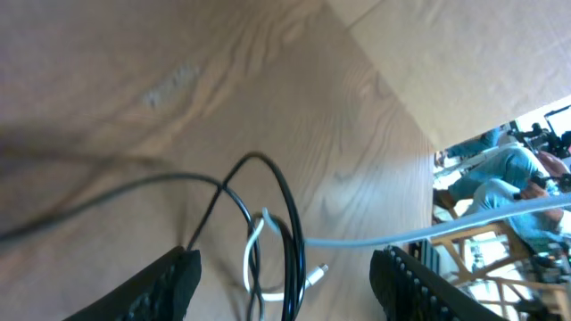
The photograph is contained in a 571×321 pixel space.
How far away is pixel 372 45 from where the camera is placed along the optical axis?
2.262 feet

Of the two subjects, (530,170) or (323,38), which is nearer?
(323,38)

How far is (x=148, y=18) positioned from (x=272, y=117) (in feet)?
0.583

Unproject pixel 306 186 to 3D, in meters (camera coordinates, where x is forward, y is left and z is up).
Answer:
(0.378, -0.025, -0.034)

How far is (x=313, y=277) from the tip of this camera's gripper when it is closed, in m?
0.245

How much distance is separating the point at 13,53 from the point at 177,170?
146 millimetres

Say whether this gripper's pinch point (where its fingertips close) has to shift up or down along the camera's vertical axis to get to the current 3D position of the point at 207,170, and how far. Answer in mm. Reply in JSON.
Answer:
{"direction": "up", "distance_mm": 24}

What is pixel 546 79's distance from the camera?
1.997 feet

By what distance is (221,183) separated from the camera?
292 mm

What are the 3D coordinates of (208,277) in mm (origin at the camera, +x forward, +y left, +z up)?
(248, 68, -101)

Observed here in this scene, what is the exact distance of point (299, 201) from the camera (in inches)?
14.15

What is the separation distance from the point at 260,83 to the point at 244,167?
0.444ft

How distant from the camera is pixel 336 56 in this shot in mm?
588

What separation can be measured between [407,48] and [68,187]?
69.2 cm

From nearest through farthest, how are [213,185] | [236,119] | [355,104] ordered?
[213,185] → [236,119] → [355,104]

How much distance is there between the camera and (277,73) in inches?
16.87

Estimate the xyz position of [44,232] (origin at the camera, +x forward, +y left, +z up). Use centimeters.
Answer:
(18.7, 15.9, -4.7)

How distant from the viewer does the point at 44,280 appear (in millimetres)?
179

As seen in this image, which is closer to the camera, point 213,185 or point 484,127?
point 213,185

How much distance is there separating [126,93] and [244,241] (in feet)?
0.579

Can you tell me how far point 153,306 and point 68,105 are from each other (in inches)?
8.75

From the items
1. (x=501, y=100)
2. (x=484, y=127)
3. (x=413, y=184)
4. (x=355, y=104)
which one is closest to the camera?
(x=355, y=104)

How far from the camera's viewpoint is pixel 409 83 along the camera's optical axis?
0.711m

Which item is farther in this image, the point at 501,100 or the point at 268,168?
the point at 501,100

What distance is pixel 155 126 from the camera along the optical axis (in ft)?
0.878

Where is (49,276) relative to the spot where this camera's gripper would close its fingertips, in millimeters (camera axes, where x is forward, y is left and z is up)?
(86, 149, -40)

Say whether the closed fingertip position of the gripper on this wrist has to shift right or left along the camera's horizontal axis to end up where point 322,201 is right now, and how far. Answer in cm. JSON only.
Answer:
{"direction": "right", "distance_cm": 4.8}
